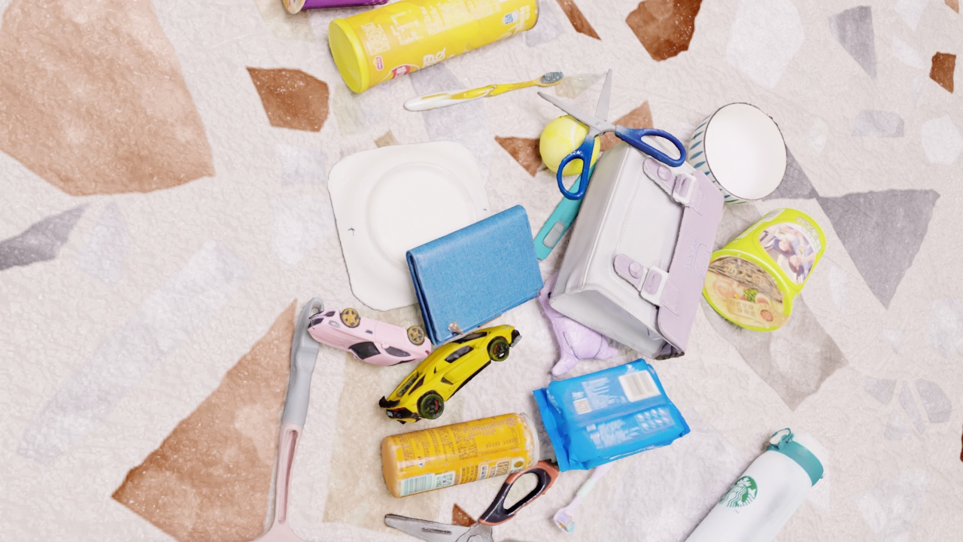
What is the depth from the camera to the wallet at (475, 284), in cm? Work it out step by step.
Edge pixels: (416, 300), (535, 251)
Physical size parallel to the image plane ≈ 12.6 cm
Size in pixels = √((535 - 416)² + (300 - 251)²) = 129 px
Focal length ≈ 690 px
Distance = focal length · physical size / size in pixels = 690 · 12.6 / 129 = 67.4 cm
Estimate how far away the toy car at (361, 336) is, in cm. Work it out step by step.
Edge pixels: (308, 321), (429, 354)
Physical size parallel to the image plane ≈ 11.6 cm
Size in pixels = √((429 - 308)² + (354 - 321)²) = 125 px
Distance = focal length · physical size / size in pixels = 690 · 11.6 / 125 = 64.0 cm
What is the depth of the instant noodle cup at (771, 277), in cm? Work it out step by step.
Edge pixels: (792, 208), (731, 322)
Physical size parallel to the image plane ≈ 15.0 cm
Size in pixels = √((792 - 731)² + (322 - 208)²) = 129 px
Distance = focal length · physical size / size in pixels = 690 · 15.0 / 129 = 80.2 cm
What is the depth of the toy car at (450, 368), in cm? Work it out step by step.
Edge pixels: (394, 420), (507, 324)
Physical size parallel to the image plane ≈ 14.4 cm
Size in pixels = √((507 - 394)² + (420 - 324)²) = 148 px
Distance = focal length · physical size / size in pixels = 690 · 14.4 / 148 = 67.1 cm
